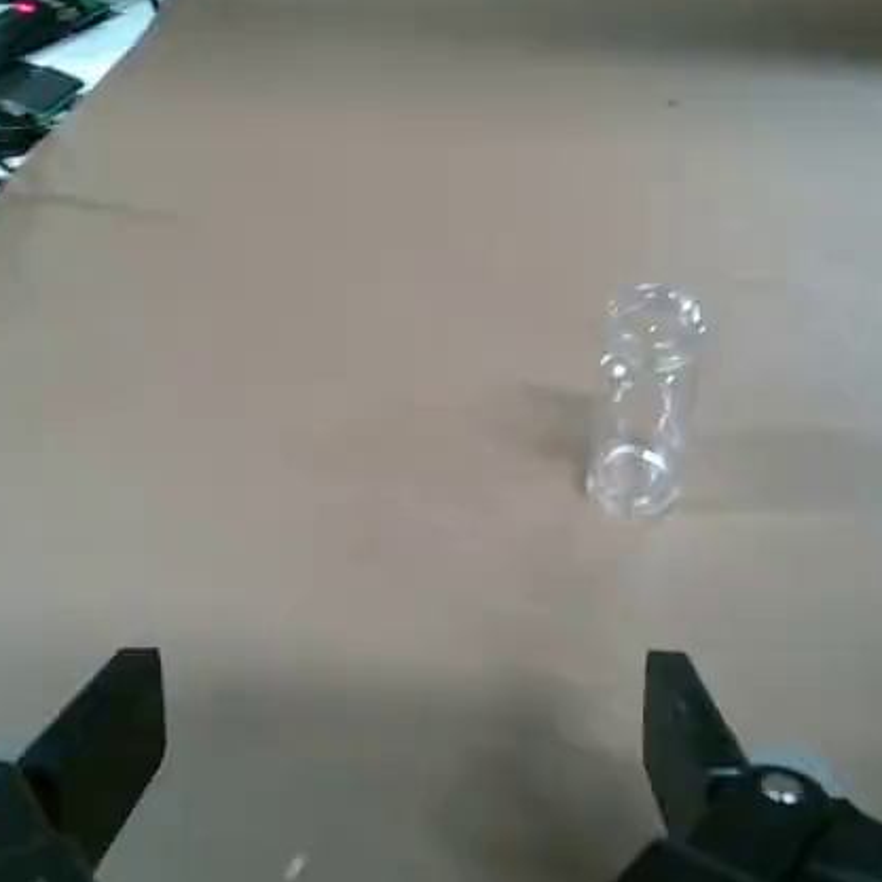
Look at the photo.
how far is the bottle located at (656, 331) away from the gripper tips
13.0 cm
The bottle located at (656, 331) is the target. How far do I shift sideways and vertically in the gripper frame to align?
6.7 cm right and 5.9 cm up
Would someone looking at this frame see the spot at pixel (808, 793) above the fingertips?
no
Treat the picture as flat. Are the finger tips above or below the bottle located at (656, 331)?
below
